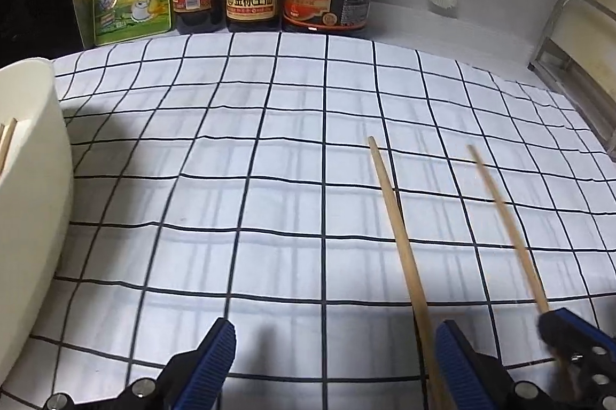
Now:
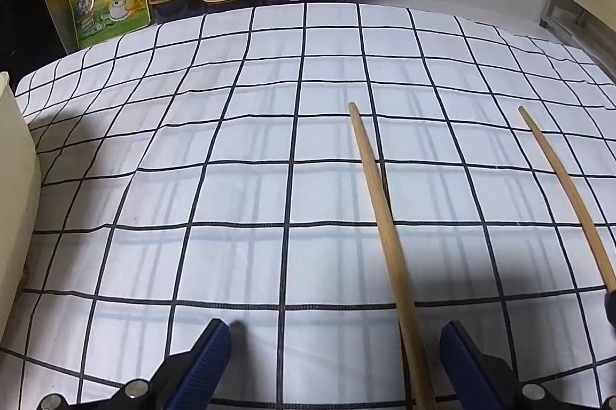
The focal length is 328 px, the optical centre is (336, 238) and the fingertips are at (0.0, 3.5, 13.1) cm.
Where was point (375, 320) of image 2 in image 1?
[396, 314]
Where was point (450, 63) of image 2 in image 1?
[450, 105]
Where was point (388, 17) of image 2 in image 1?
[399, 57]
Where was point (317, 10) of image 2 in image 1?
[337, 43]
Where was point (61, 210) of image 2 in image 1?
[98, 204]
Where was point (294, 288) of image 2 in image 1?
[332, 287]
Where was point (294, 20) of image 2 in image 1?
[316, 51]
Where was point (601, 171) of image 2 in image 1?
[571, 206]
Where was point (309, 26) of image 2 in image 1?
[330, 58]
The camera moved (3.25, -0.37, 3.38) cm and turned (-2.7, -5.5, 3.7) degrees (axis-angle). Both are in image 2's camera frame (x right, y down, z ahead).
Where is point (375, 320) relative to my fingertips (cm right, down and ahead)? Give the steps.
Same point in image 1: (396, 314)
Lens distortion: small
Corrected for the turn = (396, 314) rotated by (2.7, 5.5, -3.7) degrees = (433, 294)
Disparity in x = 433 − 375 = 58 px
Pixels from centre = 433 − 336 = 97 px
Depth = (focal length × move right − pixels from centre × move ahead) / disparity = (328 × 3.25 − 97 × 3.38) / 58 = (1066 − 327.86) / 58 = 738.14 / 58 = 12.7 cm
Right of the camera = (x − centre x) × depth / focal length = (375 − 336) × 12.7 / 328 = 1.5 cm
Down from the camera = (y − centre y) × depth / focal length = (320 − 238) × 12.7 / 328 = 3.2 cm
Offset = (right, down, depth) − fingertips = (1.5, 3.2, 12.7) − (0.0, 3.5, 13.1) = (1.5, -0.3, -0.4) cm
Would the fingertips close on that exact spot? yes
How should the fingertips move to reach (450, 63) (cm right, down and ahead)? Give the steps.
Same point in image 1: (450, 105)
Lens distortion: too large to triangulate
Depth by eye ≈ 22.4 cm
Right of the camera ≈ 9.2 cm
Down from the camera ≈ -14.0 cm
Offset = (right, down, depth) − fingertips = (9.2, -14.0, 22.4) − (0.0, 3.5, 13.1) = (9.2, -17.5, 9.3) cm
Would the fingertips close on that exact spot? no
